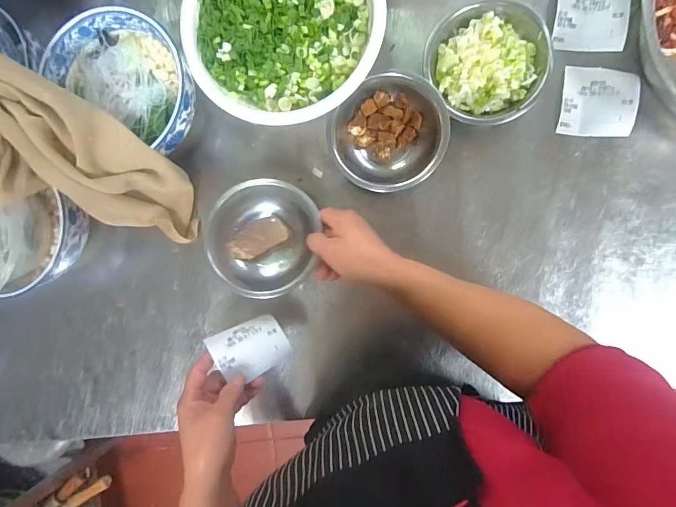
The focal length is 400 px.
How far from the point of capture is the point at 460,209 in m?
0.46

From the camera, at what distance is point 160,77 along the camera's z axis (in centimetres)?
44.5

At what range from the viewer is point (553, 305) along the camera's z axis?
0.46 meters

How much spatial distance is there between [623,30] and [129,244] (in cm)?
63.2

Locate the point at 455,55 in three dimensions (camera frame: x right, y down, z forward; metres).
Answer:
(0.127, -0.213, 0.426)

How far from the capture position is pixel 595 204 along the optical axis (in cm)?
45.1

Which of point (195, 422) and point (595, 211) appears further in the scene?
point (595, 211)

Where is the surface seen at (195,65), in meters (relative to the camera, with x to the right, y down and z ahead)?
(-0.157, -0.208, 0.441)

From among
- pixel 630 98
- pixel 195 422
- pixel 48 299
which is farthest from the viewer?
pixel 48 299

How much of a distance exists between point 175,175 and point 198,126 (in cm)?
9.9

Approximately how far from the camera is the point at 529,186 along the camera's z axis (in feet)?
1.51

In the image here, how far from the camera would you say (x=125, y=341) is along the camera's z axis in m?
0.53

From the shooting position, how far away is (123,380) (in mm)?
529

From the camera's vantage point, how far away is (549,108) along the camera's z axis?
1.466 feet

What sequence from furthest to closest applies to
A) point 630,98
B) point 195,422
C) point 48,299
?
point 48,299 → point 630,98 → point 195,422

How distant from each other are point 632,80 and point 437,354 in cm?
37.1

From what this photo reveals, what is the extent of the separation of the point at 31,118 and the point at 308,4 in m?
0.31

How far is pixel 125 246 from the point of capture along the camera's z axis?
0.52 metres

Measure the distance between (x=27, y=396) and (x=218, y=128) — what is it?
45.0 cm

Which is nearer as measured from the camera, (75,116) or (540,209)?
(75,116)

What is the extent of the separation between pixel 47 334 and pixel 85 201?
0.723 feet

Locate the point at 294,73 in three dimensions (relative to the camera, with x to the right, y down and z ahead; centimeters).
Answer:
(-4.9, -20.6, 45.6)
